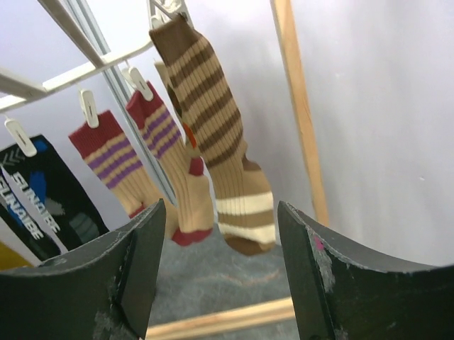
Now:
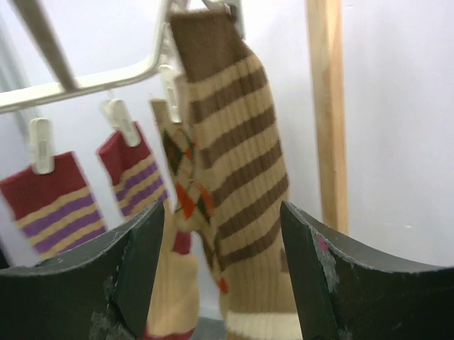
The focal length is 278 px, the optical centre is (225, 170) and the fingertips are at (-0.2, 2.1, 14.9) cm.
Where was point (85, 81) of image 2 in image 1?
[109, 57]
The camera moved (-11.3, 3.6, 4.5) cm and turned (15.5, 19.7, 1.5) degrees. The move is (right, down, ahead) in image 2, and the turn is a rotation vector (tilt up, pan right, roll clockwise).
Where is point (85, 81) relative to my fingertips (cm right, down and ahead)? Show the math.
In image 1: (109, 57)
Lens distortion: small
With the camera's turn undone = (109, 57) rotated by (-15.5, -19.7, -1.5) degrees = (-15, 127)
Shift in x = -15 - 85 = -100 px
Pixels from centre = -15 - 225 = -240 px
Depth = (focal length · move right - pixels from centre · move ahead) / shift = (278 · (-11.3) - (-240) · 4.5) / (-100) = (-3141.4 - (-1080)) / (-100) = -2061.4 / (-100) = 20.6 cm
Right of the camera ≈ -10.5 cm
Down from the camera ≈ -6.7 cm
From the fingertips = (right, down, depth) - fingertips = (-10.5, -6.7, 20.6) - (-0.2, 2.1, 14.9) = (-10.3, -8.8, 5.7) cm
Would closing now pinch that exact spot? no
